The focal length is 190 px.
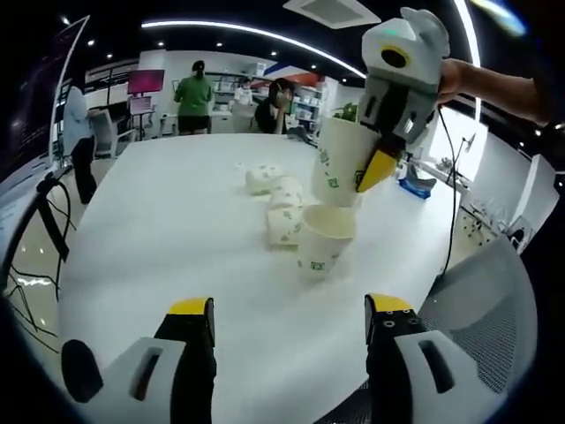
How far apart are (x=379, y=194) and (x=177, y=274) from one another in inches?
24.48

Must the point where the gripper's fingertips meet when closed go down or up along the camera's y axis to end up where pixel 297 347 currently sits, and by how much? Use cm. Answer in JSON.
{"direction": "down", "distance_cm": 9.4}

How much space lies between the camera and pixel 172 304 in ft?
0.577

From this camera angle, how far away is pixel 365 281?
0.856 feet

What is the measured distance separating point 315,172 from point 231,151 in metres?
0.634

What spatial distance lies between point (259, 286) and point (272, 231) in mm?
86

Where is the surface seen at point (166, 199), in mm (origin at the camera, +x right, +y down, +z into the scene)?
(-271, -32, 358)

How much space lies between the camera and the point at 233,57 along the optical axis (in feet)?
11.349

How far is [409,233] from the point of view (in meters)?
0.406

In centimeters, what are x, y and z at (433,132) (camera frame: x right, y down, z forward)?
(355.1, -194.2, 318.4)

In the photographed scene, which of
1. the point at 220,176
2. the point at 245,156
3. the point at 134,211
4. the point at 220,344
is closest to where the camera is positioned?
the point at 220,344

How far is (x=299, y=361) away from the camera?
0.150 m

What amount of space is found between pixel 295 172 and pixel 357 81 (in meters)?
5.879

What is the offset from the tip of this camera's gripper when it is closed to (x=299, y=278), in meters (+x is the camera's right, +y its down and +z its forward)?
(0.020, 0.041, 0.127)

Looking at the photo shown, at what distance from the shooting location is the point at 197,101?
180.5 cm

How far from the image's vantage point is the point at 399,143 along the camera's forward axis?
142 mm

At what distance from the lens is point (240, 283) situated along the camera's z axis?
0.227 meters

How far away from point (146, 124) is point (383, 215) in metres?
4.488

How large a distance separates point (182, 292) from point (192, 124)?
2381mm

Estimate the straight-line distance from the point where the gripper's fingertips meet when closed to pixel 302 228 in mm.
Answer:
108

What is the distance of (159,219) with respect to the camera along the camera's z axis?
298 mm

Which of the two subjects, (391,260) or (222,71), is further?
(222,71)

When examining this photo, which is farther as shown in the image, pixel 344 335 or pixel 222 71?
pixel 222 71

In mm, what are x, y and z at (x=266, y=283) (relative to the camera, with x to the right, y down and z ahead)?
(-28, 93, 235)

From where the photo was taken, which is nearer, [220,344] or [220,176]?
[220,344]

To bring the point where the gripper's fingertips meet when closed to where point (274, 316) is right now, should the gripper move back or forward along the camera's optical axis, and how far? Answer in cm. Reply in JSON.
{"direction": "forward", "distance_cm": 7.1}

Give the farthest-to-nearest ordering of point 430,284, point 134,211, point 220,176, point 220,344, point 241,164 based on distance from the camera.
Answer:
point 241,164, point 220,176, point 134,211, point 430,284, point 220,344
